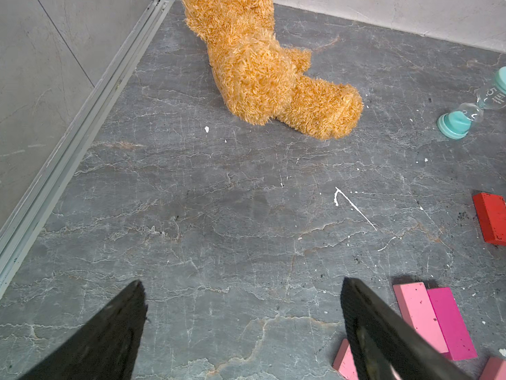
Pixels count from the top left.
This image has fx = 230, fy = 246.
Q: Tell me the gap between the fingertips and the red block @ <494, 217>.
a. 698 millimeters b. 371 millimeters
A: b
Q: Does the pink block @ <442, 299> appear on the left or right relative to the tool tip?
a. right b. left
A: a
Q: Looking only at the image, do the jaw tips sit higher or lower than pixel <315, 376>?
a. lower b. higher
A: b
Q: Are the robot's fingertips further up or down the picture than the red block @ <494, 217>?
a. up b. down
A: b
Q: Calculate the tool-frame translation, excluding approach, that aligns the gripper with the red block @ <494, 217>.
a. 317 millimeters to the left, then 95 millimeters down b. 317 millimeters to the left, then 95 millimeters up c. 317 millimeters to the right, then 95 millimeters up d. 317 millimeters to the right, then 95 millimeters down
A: d
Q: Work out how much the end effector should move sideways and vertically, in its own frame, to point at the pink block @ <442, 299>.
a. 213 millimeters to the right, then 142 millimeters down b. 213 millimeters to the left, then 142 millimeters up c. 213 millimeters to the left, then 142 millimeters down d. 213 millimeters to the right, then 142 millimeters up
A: a
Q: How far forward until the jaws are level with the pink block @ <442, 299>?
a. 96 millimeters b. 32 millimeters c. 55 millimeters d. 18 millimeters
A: a
